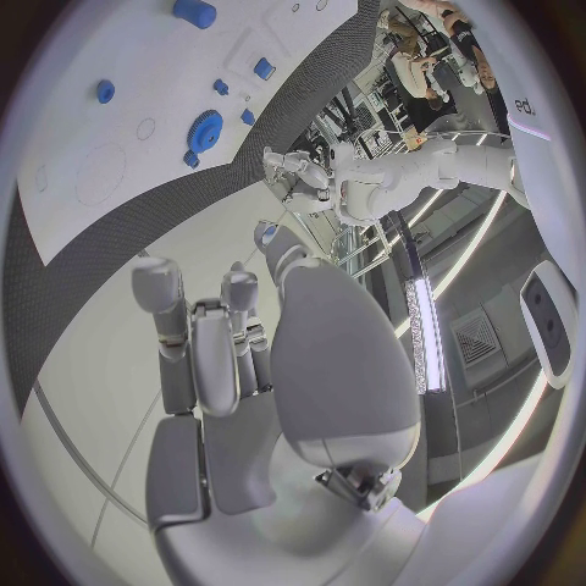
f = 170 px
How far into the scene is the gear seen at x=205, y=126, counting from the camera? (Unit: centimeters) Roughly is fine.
18 centimeters
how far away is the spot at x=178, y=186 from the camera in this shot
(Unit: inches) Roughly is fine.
10 inches
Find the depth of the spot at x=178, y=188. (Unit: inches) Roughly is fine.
10 inches
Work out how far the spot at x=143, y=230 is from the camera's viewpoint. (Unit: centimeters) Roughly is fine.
24 centimeters
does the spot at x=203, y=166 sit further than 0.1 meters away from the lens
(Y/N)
Y
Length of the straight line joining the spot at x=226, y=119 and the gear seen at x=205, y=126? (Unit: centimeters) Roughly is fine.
6 centimeters
